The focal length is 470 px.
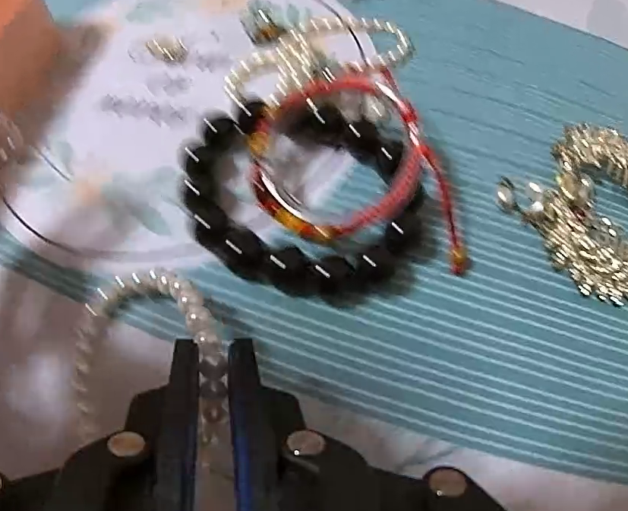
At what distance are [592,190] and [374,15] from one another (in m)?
0.14

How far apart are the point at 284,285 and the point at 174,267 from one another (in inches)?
1.65

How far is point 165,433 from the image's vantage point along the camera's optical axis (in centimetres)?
7.9

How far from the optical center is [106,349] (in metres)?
0.15

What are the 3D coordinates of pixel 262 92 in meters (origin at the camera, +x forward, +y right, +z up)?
(0.198, -0.021, 0.073)

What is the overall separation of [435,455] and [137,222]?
136 mm

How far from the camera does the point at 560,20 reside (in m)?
0.22

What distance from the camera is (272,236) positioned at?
0.547ft

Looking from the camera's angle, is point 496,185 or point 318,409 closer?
point 318,409

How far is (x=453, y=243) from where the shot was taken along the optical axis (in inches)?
6.16

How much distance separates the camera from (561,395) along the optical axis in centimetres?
13.9

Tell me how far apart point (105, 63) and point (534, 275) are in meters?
0.23

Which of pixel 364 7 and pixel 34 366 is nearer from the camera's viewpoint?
pixel 34 366

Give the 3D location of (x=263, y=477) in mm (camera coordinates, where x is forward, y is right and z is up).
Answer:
(73, -7, -38)

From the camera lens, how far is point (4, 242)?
6.61 inches

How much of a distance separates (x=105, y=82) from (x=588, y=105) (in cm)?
24.5

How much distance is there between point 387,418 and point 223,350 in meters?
0.06

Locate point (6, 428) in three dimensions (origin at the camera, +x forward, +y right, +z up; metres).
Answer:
(0.134, -0.108, -0.066)

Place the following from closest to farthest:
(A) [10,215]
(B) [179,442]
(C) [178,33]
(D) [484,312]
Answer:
1. (B) [179,442]
2. (D) [484,312]
3. (A) [10,215]
4. (C) [178,33]

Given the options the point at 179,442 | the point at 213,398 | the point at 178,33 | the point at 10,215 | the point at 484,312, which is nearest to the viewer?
the point at 179,442

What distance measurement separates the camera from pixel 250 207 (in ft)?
0.56

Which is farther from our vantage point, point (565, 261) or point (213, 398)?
point (565, 261)

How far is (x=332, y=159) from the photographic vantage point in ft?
0.59
